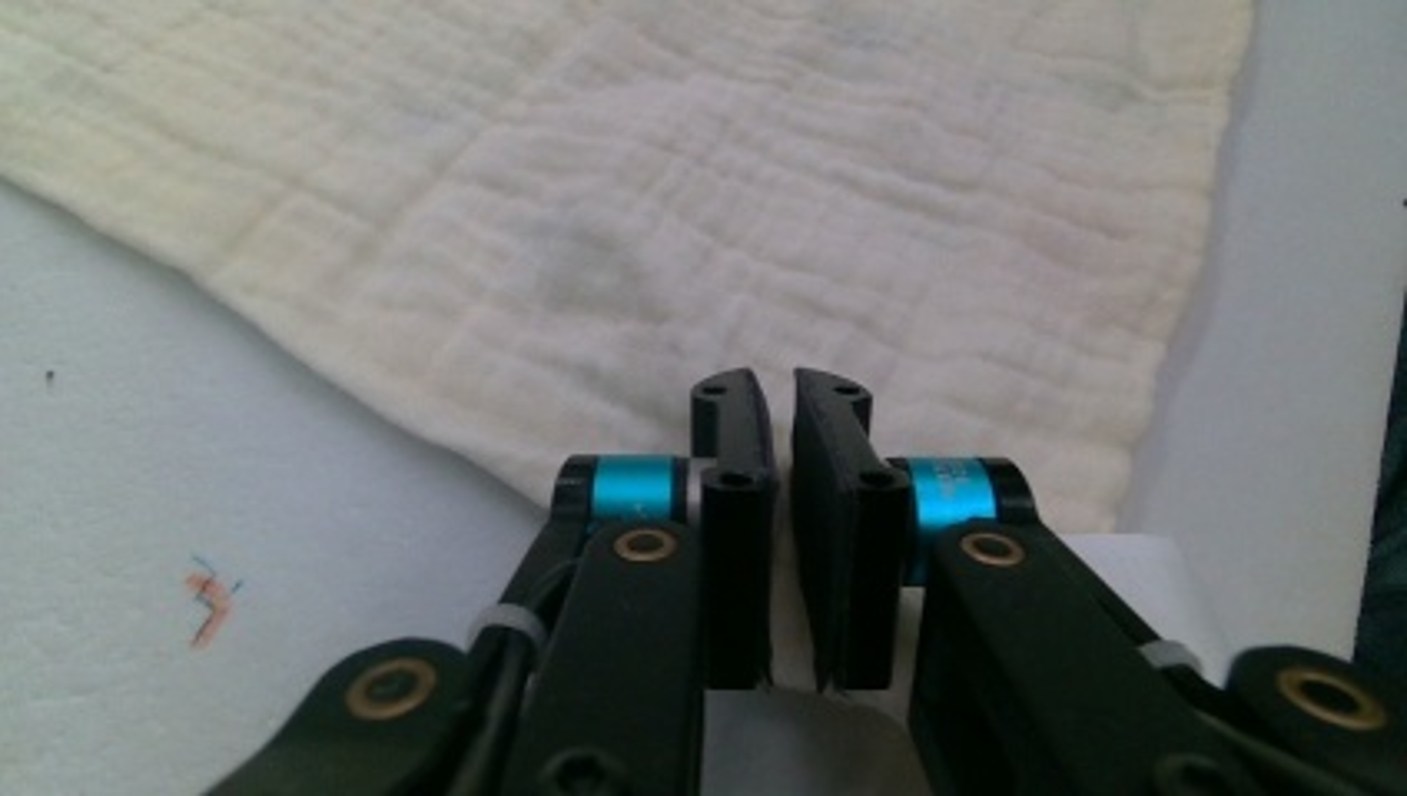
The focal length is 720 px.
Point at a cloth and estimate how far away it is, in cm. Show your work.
Pixel: (545, 207)
Endpoints: (177, 265), (1196, 265)
Apparent size = 1196 - 177 = 1019 px
Actual size ≈ 19.4 cm
Depth = focal length * actual size / apparent size = 720 * 19.4 / 1019 = 13.7 cm
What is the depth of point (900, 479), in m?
0.07
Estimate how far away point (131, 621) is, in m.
0.10
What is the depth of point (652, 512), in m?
0.08
